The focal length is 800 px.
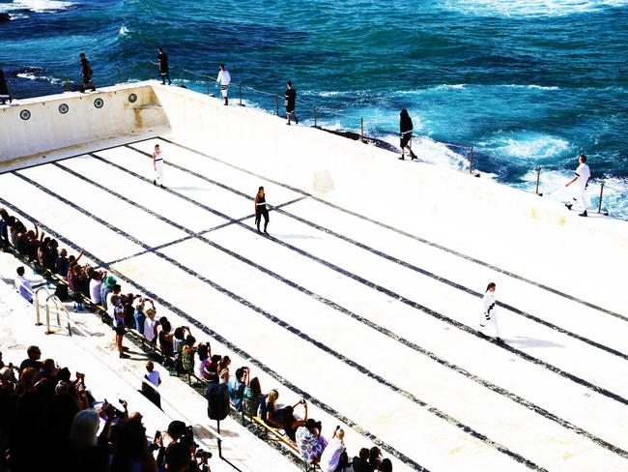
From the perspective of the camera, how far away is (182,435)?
872 cm

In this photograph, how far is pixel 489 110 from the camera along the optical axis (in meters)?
32.5

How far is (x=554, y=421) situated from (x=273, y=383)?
171 inches

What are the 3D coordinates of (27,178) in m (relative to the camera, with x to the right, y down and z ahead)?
(-7.54, -1.51, 21.05)

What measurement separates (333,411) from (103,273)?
18.6ft

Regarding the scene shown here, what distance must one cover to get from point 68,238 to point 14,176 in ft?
14.9

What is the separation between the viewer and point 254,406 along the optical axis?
1159 cm

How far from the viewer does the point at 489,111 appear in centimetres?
3241

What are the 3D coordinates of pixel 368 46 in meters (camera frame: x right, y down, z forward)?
(2.97, -10.28, 43.53)

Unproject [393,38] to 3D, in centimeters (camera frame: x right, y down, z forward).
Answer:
(446, -1105, 4472)

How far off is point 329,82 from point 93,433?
3178 cm

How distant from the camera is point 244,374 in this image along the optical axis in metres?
11.9

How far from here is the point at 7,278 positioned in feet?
49.5

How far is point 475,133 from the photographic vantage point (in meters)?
29.7

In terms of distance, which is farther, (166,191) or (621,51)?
(621,51)

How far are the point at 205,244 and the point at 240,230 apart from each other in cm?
97

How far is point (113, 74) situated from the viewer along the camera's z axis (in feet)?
131

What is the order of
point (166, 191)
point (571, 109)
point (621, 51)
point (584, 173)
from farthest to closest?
point (621, 51)
point (571, 109)
point (166, 191)
point (584, 173)

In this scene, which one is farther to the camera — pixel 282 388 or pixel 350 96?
pixel 350 96

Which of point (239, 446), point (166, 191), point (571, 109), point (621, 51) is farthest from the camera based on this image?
point (621, 51)

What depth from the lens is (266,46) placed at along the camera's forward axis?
43062 millimetres

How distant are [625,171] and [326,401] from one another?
58.2 ft

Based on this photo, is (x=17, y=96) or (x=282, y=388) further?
(x=17, y=96)
